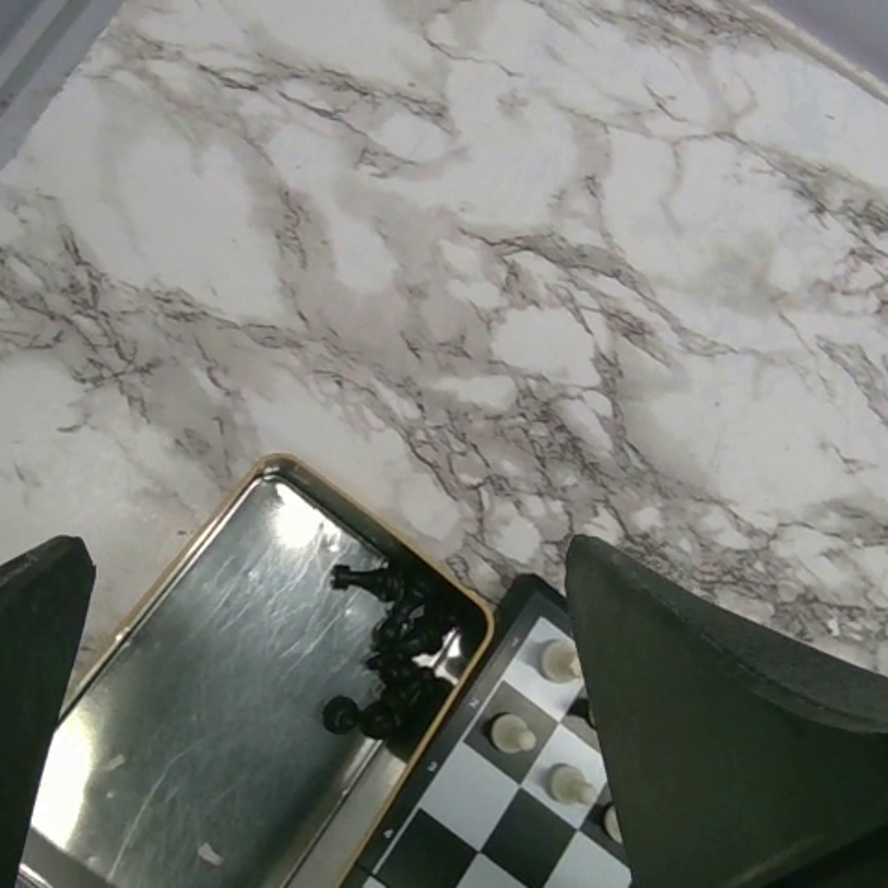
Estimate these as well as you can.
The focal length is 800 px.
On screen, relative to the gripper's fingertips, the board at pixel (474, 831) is lower.
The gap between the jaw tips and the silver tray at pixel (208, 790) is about 222 mm.
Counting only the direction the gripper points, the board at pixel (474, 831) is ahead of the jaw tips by 11 mm.
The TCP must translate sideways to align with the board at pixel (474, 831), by 53 mm to the right.
